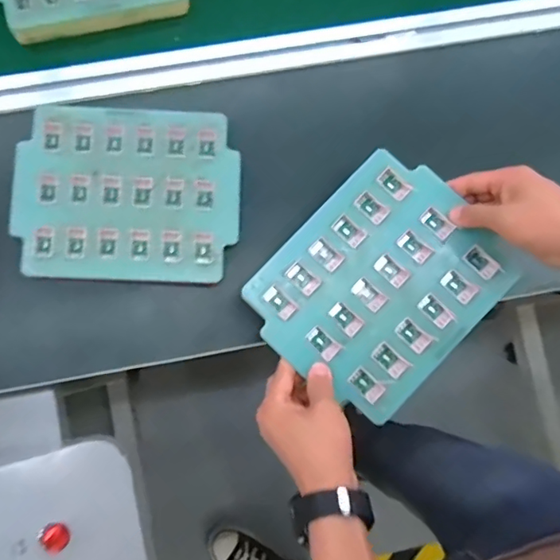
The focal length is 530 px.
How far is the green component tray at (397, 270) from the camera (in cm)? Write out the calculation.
Endpoints: (463, 198), (299, 374)
Real size ≈ 22.7 cm
Size in pixels = √((463 − 299)² + (374 − 198)²) = 241 px
Depth = focal length × real size / size in pixels = 530 × 22.7 / 241 = 49.9 cm
